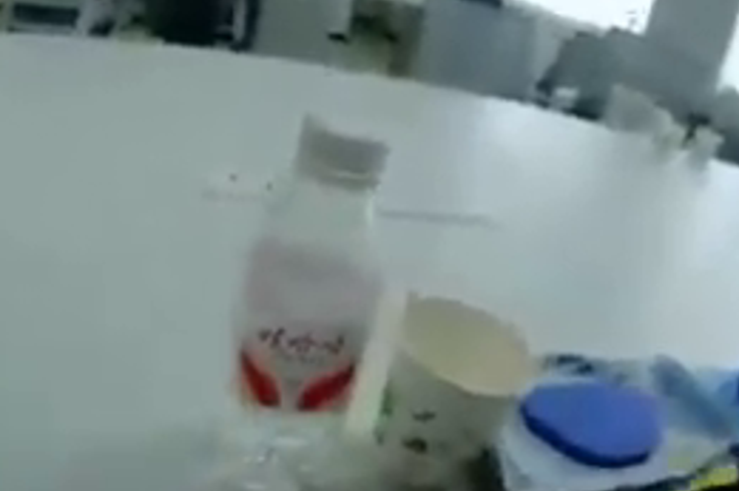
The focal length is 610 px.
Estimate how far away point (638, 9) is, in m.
2.920
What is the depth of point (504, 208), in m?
0.663
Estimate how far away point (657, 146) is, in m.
1.231
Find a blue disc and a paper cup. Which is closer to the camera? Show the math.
Blue disc: at (595, 424), depth: about 35.2 cm
Paper cup: at (461, 367), depth: about 26.5 cm
Comparison: 26.5 < 35.2
Answer: paper cup
